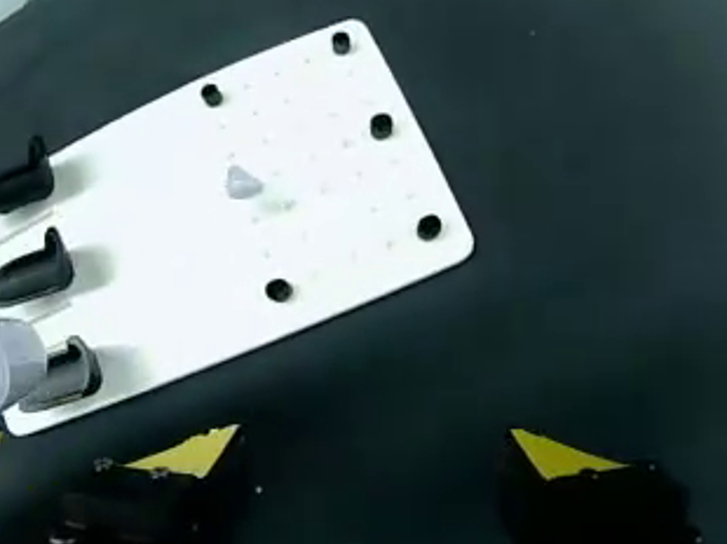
**Question:** How far does the white board near (322, 162) lie from the point of view of this shot? Reply in plain English.
**Answer:** The camera depth at the white board near (322, 162) is 259 mm.

**Question:** Give the depth of the spot at (5, 62) relative to the camera. Reply in plain English.
**Answer:** In this image, the depth of the spot at (5, 62) is roughly 297 mm.

**Question:** Tell me how far into the scene the spot at (540, 141) sits, measured from the camera. Reply in plain English.
**Answer:** Seen from the camera, the spot at (540, 141) lies at a depth of 264 mm.

